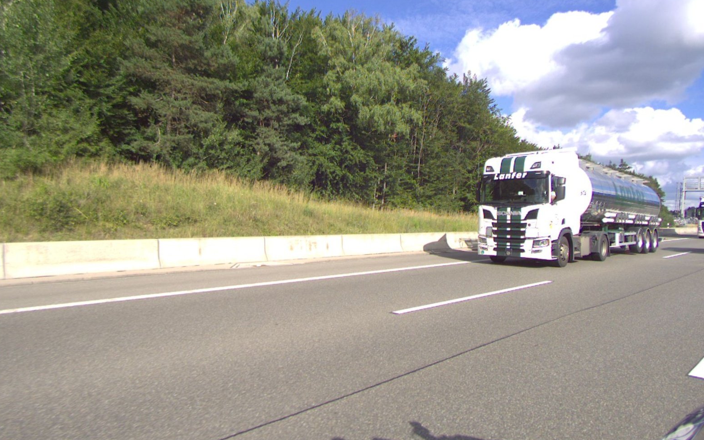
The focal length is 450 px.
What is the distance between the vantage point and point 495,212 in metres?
15.7

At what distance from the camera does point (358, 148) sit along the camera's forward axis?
37.5m

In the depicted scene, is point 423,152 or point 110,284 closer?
point 110,284

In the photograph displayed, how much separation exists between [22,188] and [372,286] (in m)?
12.3

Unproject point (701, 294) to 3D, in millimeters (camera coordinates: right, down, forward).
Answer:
(6925, 1435, 9579)

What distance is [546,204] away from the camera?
14.4m

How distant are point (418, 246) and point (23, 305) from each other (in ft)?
50.9

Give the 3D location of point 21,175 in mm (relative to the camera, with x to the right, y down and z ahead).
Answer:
(-11153, -1451, 14311)

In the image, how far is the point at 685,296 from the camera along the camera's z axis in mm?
9346

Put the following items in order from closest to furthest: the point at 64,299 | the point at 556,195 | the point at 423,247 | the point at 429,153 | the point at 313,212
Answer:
1. the point at 64,299
2. the point at 556,195
3. the point at 423,247
4. the point at 313,212
5. the point at 429,153

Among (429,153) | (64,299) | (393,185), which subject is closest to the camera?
(64,299)

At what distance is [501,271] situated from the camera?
42.8 ft

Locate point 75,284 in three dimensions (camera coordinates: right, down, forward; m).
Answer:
(-6.01, 1.34, 9.30)

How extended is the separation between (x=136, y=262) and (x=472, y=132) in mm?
69004

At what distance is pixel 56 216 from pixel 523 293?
1357cm

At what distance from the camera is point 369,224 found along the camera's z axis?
24.0 meters

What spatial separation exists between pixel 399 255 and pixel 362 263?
11.7 ft

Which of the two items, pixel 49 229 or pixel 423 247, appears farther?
pixel 423 247

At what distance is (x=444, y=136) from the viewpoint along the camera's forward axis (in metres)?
55.2

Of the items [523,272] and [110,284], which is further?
[523,272]

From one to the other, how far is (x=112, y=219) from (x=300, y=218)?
27.9ft

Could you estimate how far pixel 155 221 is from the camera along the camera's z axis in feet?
51.5

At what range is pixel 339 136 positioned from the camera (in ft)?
121
